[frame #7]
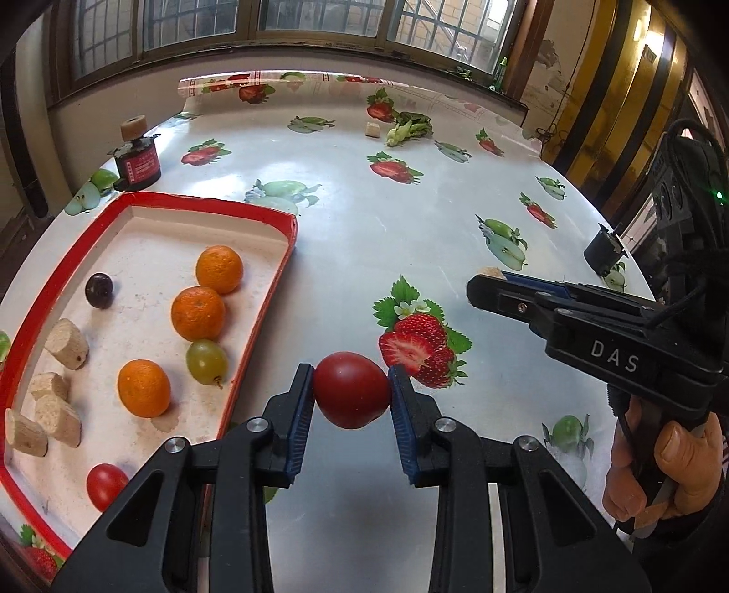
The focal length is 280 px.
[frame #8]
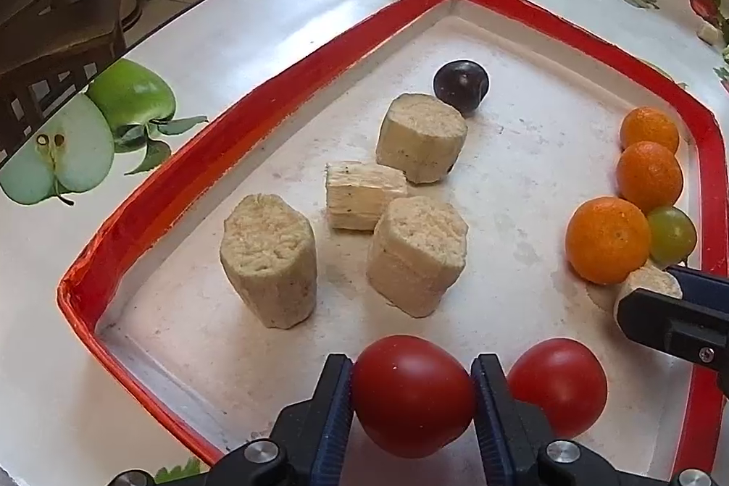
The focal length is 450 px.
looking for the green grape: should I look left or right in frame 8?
right
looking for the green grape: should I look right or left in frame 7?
left
